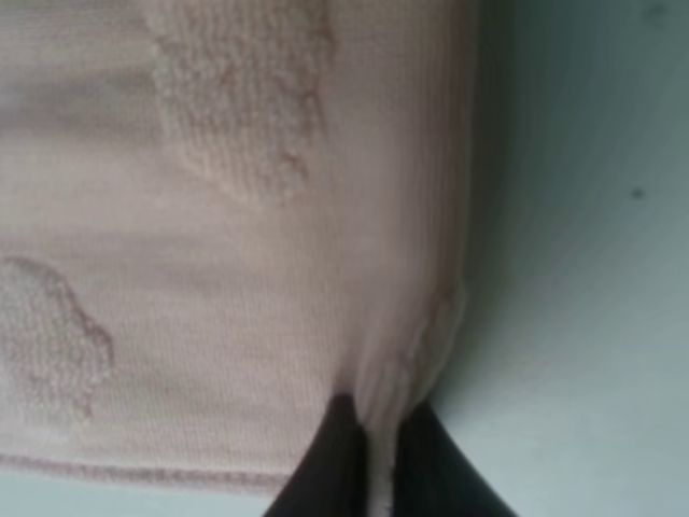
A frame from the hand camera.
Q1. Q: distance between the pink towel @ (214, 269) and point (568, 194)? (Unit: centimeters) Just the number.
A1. 6.3

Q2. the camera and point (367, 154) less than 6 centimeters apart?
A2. no

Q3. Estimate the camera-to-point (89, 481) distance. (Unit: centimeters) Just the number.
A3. 14.6

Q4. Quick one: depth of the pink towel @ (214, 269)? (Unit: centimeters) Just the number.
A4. 11.9

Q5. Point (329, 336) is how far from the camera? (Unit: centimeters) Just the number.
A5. 11.8

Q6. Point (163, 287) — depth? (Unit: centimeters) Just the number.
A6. 12.3

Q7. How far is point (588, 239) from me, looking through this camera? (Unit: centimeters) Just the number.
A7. 11.1

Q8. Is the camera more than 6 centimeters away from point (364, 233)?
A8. yes

